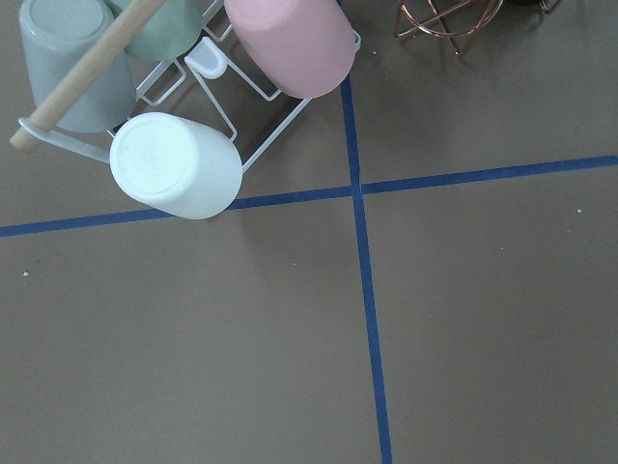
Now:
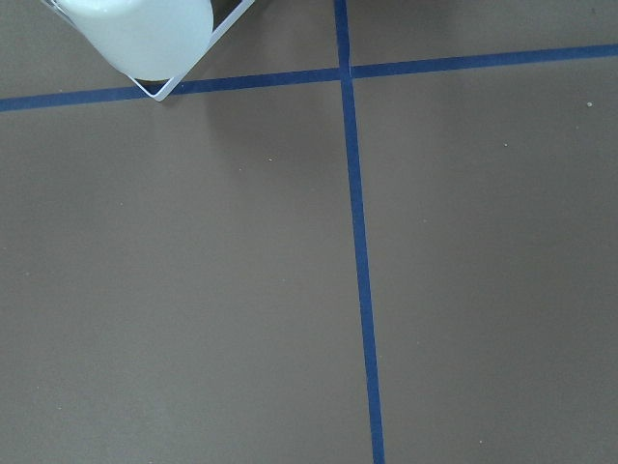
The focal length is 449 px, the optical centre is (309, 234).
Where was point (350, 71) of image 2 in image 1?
[360, 188]
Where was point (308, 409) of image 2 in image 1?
out of view
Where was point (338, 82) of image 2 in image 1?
[350, 198]
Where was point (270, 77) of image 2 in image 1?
[293, 195]
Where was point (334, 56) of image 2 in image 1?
[347, 176]
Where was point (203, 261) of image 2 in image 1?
[238, 350]
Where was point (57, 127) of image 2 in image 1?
[121, 239]
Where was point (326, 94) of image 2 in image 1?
[341, 208]
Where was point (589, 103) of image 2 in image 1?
[579, 210]
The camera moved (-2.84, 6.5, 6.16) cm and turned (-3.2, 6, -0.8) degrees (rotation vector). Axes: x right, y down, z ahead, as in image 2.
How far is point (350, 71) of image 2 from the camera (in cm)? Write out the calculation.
In image 1: (360, 188)
Lens distortion: small
With the camera's turn undone = (360, 188) rotated by (3.2, -6, 0.8) degrees = (314, 163)
Shift in y = 163 − 71 = 92 px
Pixels from centre = 163 − 234 = -71 px
Depth = (focal length × move down − pixels from centre × move ahead) / shift = (449 × 6.5 − (-71) × 6.16) / 92 = (2918.5 − (-437.36)) / 92 = 3355.86 / 92 = 36.5 cm
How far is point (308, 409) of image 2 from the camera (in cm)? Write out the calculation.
In image 1: out of view, so can't triangulate
Depth ≈ 38.2 cm
